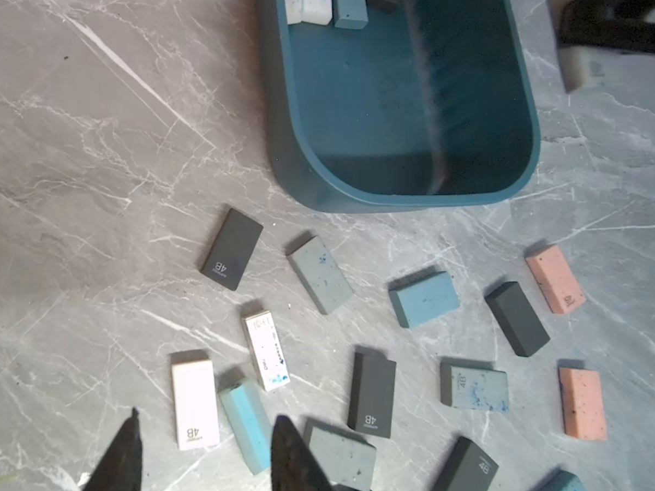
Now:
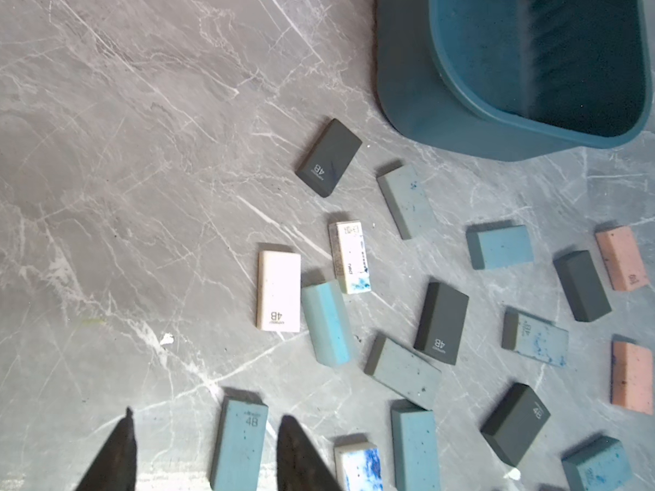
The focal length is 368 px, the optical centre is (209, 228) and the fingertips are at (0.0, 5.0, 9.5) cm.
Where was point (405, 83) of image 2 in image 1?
[292, 170]
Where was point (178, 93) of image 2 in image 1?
[68, 217]
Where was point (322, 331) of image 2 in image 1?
[243, 437]
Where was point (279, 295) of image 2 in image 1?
[191, 411]
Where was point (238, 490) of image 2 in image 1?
out of view
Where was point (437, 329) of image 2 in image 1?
[366, 405]
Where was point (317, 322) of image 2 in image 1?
[238, 428]
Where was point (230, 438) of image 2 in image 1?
out of view
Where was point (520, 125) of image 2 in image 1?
[400, 204]
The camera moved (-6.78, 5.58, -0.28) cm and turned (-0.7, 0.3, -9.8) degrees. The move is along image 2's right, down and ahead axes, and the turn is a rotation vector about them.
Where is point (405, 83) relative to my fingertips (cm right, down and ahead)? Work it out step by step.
Match in image 1: (292, 170)
Lens distortion: small
Without the rotation = (292, 170) rotated by (0.7, -0.3, 9.8) degrees = (299, 180)
Parallax in x = 299 - 405 = -106 px
Pixels from centre = 299 - 209 = 90 px
Depth = (focal length * move right - pixels from centre * move ahead) / parallax = (368 * (-6.78) - 90 * (-0.28)) / (-106) = (-2495.04 - (-25.2)) / (-106) = -2469.84 / (-106) = 23.3 cm
Right of the camera: about 12.4 cm
Down from the camera: about -8.6 cm
Offset = (right, down, depth) - fingertips = (12.4, -8.6, 23.3) - (0.0, 5.0, 9.5) = (12.4, -13.6, 13.8) cm
Would closing now pinch that exact spot? no
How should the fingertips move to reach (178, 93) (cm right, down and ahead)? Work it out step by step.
Match in image 1: (68, 217)
Lens distortion: small
Without the rotation = (68, 217) rotated by (0.7, -0.3, 9.8) degrees = (70, 188)
Parallax in x = 70 - 178 = -108 px
Pixels from centre = 70 - 209 = -139 px
Depth = (focal length * move right - pixels from centre * move ahead) / parallax = (368 * (-6.78) - (-139) * (-0.28)) / (-108) = (-2495.04 - 38.92) / (-108) = -2533.96 / (-108) = 23.5 cm
Right of the camera: about -2.0 cm
Down from the camera: about -8.1 cm
Offset = (right, down, depth) - fingertips = (-2.0, -8.1, 23.5) - (0.0, 5.0, 9.5) = (-2.0, -13.1, 14.0) cm
Would closing now pinch that exact spot? no
